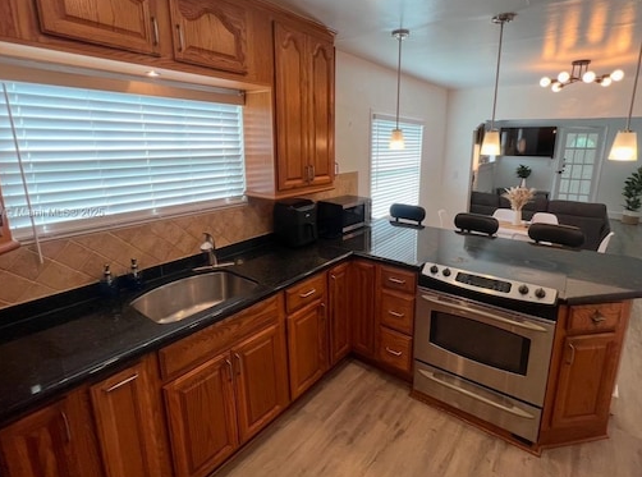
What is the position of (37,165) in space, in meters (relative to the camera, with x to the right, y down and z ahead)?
(-1.23, -0.33, 1.61)

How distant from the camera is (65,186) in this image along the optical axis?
1.70 meters

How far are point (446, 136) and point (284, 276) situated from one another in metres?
4.04

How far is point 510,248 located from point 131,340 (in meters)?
2.34

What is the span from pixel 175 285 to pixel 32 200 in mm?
754

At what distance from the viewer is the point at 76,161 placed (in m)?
1.71

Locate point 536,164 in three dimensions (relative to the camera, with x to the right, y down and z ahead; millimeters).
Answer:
(5386, -1853, 7729)

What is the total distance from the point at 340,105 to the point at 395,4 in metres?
1.26

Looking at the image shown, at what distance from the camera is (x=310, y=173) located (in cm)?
242

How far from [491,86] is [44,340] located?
16.7ft

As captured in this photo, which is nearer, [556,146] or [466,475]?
[466,475]

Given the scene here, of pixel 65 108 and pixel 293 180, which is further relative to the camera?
pixel 293 180

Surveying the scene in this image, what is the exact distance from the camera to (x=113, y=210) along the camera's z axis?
6.14 feet

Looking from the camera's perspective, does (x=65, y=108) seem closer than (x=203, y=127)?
Yes

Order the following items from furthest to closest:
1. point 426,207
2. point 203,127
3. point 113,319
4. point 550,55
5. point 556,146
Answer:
point 556,146
point 426,207
point 550,55
point 203,127
point 113,319

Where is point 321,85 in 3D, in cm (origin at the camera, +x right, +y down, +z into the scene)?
(2, -111, 236)

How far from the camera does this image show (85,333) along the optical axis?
152 centimetres

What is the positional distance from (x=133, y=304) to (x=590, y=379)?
2422mm

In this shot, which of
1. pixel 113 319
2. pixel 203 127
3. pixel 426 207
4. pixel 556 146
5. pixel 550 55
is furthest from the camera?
pixel 556 146

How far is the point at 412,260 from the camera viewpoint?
2.17 metres

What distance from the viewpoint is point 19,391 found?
1.19 m

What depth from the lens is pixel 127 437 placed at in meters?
1.46

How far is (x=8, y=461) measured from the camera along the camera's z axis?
1178 millimetres
